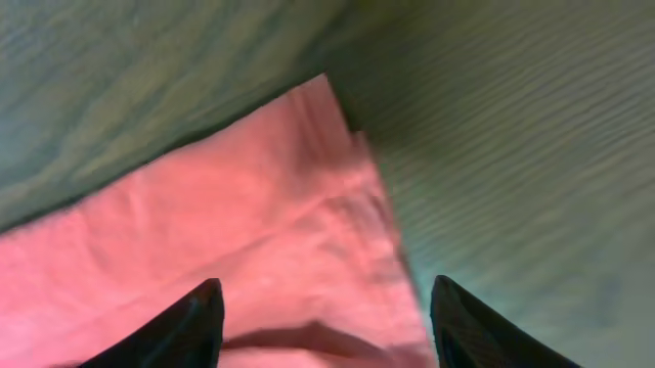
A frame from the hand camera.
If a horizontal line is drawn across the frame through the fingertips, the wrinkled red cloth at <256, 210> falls above it.
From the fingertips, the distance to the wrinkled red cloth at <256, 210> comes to 9 centimeters.
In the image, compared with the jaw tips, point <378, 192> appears higher.
